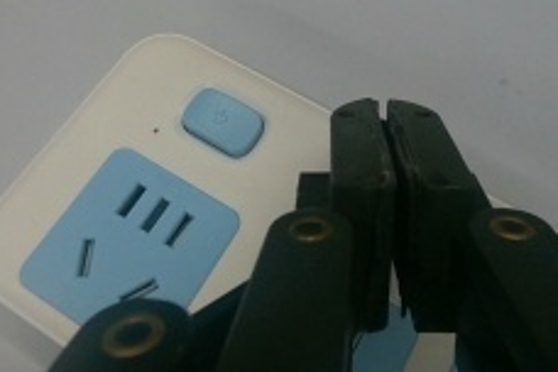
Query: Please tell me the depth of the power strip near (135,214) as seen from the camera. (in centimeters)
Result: 11.2 cm
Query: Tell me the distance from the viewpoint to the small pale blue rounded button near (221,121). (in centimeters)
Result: 12.0 cm
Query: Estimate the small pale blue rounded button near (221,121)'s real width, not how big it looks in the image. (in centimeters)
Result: 1.2 cm
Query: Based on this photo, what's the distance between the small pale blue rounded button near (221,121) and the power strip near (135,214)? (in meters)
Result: 0.027 m
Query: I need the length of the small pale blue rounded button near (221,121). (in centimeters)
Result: 1.9 cm
